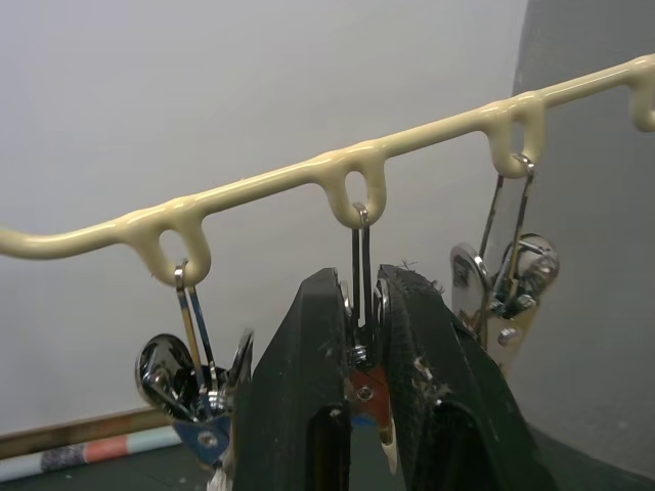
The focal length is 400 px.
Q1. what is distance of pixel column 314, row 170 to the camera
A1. 0.098 metres

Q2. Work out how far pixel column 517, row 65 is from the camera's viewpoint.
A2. 0.768 metres

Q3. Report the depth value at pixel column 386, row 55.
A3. 0.742 metres

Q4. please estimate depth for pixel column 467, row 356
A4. 0.068 metres

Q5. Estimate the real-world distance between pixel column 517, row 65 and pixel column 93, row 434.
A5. 1.248 metres

